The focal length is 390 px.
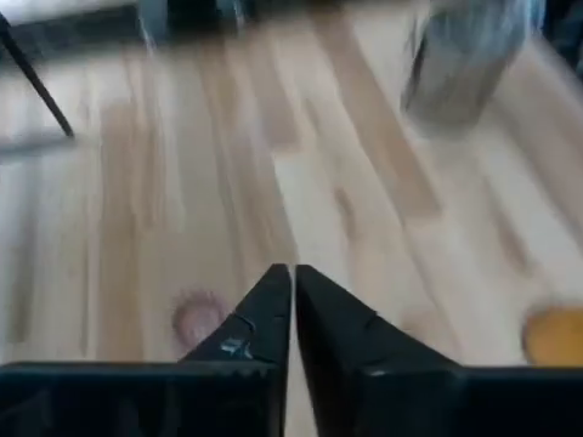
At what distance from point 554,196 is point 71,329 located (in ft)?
1.25

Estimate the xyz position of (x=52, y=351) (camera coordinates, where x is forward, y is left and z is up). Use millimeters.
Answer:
(256, 165, -92)

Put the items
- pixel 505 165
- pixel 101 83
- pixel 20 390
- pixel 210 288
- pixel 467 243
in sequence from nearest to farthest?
1. pixel 20 390
2. pixel 210 288
3. pixel 467 243
4. pixel 505 165
5. pixel 101 83

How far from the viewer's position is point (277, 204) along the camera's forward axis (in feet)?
1.04

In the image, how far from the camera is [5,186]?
315 millimetres

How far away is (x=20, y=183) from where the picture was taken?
31.6cm

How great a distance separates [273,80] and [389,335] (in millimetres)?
344

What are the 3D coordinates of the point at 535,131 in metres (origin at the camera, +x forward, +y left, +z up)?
(0.355, -0.208, 0.075)

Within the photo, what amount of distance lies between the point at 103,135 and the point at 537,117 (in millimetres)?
384

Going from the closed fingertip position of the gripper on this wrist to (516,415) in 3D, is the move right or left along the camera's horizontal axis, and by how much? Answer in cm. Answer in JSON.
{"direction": "right", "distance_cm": 2.0}

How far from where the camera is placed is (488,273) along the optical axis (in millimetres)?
296

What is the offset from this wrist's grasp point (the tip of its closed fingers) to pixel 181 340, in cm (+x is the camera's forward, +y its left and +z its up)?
(15.3, 7.6, -6.3)

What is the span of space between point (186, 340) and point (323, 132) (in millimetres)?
206

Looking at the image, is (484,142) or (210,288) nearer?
(210,288)

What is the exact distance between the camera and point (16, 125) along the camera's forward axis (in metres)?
0.34

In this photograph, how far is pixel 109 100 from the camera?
1.183ft

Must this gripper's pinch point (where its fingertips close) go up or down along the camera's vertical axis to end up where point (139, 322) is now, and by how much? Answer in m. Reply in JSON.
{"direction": "down", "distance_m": 0.053}

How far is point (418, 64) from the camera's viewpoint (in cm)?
37.1

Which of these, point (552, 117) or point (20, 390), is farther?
point (552, 117)

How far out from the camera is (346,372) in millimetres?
64

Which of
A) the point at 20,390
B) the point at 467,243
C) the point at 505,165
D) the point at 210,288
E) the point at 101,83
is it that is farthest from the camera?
the point at 101,83

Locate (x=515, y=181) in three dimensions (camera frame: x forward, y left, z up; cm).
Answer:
(33.2, -17.9, 3.0)

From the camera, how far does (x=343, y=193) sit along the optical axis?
32.3 cm

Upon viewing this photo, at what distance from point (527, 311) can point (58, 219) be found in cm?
35.7

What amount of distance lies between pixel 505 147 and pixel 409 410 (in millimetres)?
355

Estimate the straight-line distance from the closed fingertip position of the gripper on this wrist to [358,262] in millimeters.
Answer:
193

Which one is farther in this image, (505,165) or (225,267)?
(505,165)
